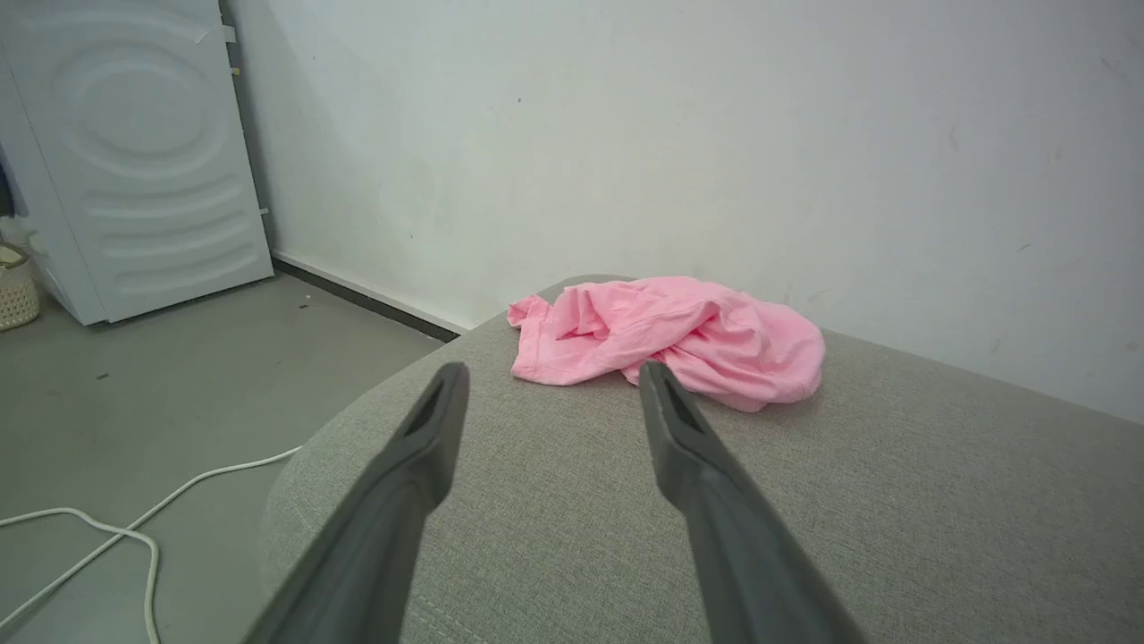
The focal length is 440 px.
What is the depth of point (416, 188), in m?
1.003
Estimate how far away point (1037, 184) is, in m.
0.472
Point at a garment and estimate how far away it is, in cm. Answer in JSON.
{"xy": [679, 334], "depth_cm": 33.6}
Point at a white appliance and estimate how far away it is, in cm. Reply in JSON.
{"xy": [135, 161], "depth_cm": 99.4}
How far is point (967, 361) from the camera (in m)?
0.572
